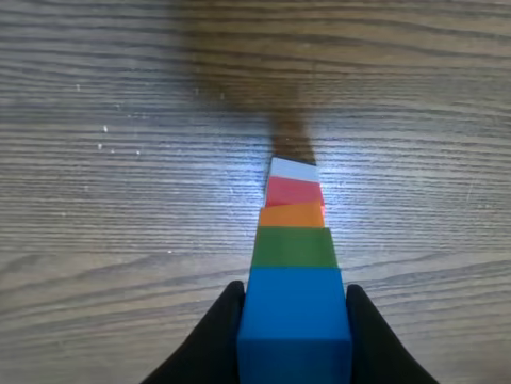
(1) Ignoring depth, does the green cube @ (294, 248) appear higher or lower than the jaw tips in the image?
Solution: higher
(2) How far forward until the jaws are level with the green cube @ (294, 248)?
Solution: 1.5 centimetres
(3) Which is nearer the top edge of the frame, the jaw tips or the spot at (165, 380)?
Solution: the jaw tips
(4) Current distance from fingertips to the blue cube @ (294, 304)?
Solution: 1.6 centimetres
